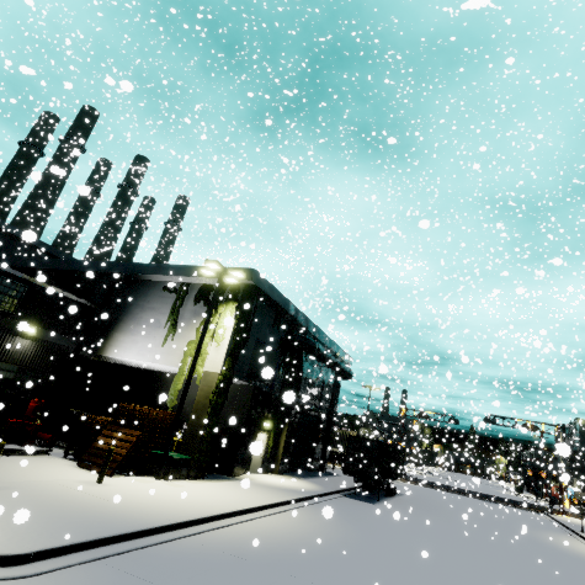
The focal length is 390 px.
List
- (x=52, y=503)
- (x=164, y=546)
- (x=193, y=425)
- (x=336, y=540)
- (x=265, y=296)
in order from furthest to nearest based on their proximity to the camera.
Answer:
(x=265, y=296), (x=193, y=425), (x=336, y=540), (x=52, y=503), (x=164, y=546)

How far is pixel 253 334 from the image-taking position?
80.7ft

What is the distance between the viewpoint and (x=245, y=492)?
19.1m

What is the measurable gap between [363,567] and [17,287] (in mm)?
20375

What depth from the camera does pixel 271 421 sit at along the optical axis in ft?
90.3

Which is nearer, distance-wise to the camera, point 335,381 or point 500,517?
point 500,517

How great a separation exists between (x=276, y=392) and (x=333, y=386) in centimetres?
1218

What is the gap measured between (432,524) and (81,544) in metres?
18.9

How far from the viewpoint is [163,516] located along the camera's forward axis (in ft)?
40.9

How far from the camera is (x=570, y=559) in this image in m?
19.1

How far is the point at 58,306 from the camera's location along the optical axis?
2328 cm

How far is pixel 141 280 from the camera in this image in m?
26.3

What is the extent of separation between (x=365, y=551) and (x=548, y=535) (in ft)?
67.6

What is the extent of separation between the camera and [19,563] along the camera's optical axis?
8.16m

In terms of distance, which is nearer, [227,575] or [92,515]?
[227,575]

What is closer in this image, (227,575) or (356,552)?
(227,575)

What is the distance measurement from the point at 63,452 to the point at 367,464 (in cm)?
1700

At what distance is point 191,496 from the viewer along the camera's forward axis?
52.1 feet

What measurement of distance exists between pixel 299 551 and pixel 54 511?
682 centimetres

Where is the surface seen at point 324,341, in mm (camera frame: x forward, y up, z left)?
(32697, -4029, -2802)

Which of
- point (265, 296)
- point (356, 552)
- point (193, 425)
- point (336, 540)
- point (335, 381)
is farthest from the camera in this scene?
point (335, 381)

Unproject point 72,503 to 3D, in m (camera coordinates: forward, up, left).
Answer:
(12.15, -5.90, 6.12)

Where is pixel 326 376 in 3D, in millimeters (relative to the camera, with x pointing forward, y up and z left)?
(37142, -7756, -3404)
